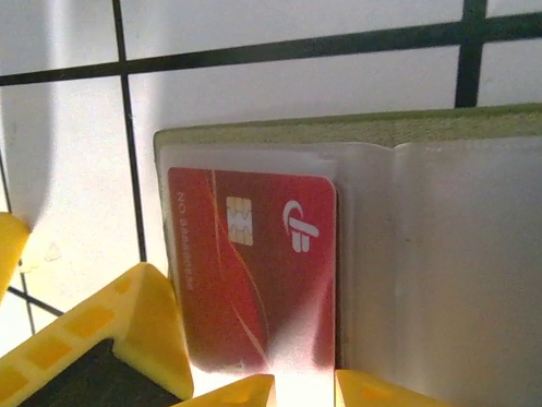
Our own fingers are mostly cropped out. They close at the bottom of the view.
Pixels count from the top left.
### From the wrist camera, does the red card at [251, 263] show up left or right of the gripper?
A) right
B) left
B

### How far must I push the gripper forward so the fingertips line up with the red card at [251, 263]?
21 mm

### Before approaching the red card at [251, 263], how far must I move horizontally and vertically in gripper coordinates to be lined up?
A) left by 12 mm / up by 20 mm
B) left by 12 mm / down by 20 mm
A

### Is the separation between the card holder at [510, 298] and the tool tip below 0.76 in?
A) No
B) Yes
A

